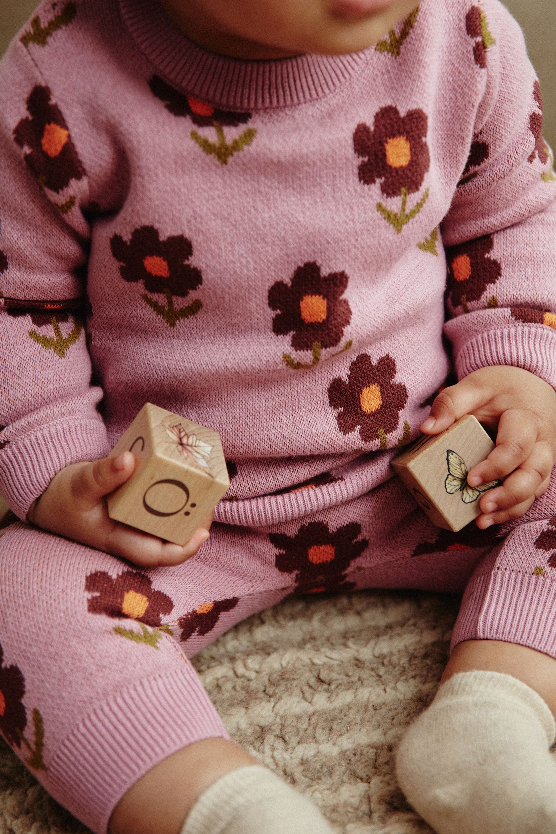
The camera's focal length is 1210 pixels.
* **estimated depth of the wooden block at (169,474):** 49.3 cm
